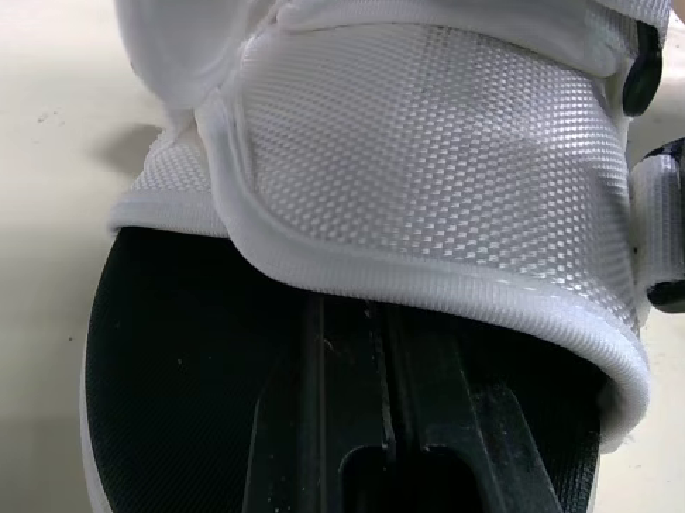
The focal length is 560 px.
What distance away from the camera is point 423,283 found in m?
0.070

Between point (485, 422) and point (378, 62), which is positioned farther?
point (378, 62)

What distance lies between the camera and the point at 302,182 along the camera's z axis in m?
0.079

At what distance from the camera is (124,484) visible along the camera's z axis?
0.266 feet

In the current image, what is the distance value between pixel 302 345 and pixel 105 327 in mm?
43

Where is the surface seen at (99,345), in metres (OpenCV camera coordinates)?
(-0.041, 0.015, 0.093)

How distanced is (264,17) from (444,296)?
0.070 meters

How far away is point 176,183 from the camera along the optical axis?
94 millimetres

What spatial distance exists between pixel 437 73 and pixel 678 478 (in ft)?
0.285

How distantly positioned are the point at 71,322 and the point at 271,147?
2.32 inches

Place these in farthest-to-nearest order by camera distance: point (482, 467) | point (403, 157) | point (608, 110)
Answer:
point (608, 110), point (403, 157), point (482, 467)

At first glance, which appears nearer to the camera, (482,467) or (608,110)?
(482,467)

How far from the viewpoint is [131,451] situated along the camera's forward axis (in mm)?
83

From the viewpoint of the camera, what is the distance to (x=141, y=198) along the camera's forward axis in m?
0.099

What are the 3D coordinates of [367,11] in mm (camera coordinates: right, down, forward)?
(4, -43, 97)

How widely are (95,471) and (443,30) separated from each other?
0.293 ft

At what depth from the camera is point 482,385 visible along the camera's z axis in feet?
0.216

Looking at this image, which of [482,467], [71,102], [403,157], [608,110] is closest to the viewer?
[482,467]

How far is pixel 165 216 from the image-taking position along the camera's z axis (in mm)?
94

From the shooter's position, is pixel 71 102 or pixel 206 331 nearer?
pixel 206 331

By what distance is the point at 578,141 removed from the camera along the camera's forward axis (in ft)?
0.295

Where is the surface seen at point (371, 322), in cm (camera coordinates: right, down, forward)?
(0.4, 0.8, 7.2)

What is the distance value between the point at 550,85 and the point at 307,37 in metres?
0.042
